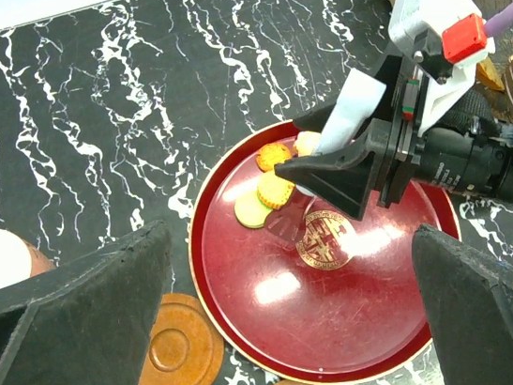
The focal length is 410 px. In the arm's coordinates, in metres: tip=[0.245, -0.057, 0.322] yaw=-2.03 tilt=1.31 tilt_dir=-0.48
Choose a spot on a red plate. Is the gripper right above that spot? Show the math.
Red plate: at (313, 304)
Where the gripper would land: (266, 318)
Offset right in the image ≈ 0.051 m
Offset up in the image ≈ 0.015 m
Image right, in the arm's axes = (cos(yaw), sin(yaw)) = (cos(-2.03), sin(-2.03)) = (-0.443, -0.896)
Image up, in the arm's axes = (-sin(yaw), cos(yaw)) = (0.896, -0.443)
Move = offset right × image right + offset up × image up = 0.051 × (-0.443, -0.896) + 0.015 × (0.896, -0.443) = (-0.009, -0.052) m
New position = tip + move = (0.245, -0.057) + (-0.009, -0.052) = (0.236, -0.109) m
Distance to move = √((-0.009)² + (-0.052)²) = 0.053 m
Lined up (within 0.02 m)? 0.053 ≥ 0.02, so no
